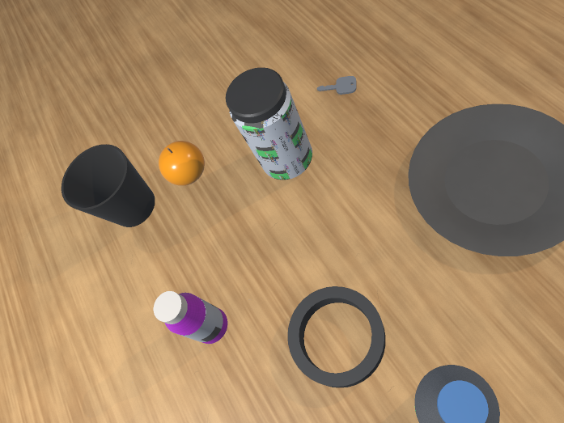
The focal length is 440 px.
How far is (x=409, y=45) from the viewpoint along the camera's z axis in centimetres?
61.7

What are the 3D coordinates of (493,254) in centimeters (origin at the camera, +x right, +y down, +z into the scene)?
(21.8, 4.4, 45.8)

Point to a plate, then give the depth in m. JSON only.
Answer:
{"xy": [502, 179], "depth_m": 0.501}

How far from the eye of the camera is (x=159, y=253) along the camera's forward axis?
58.8 centimetres

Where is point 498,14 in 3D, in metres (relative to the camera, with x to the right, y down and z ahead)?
(0.294, -0.268, 0.598)

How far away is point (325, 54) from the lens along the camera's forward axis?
25.61 inches

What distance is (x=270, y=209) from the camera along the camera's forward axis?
0.570 metres

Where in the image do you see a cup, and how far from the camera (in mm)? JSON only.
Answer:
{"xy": [101, 181], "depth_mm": 609}

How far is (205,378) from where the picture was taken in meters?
0.504

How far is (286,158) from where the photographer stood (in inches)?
20.89

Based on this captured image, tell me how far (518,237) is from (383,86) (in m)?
0.263

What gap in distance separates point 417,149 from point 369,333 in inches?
8.77

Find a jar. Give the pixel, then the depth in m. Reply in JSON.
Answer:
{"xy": [269, 122], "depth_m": 0.469}

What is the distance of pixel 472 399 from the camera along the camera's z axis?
282mm

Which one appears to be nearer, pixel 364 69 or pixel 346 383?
pixel 346 383

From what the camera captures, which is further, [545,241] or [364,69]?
[364,69]

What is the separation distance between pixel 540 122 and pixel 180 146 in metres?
0.435

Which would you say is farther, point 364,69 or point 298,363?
point 364,69

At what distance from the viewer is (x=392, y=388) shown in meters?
0.450

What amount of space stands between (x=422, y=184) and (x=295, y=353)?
238 millimetres
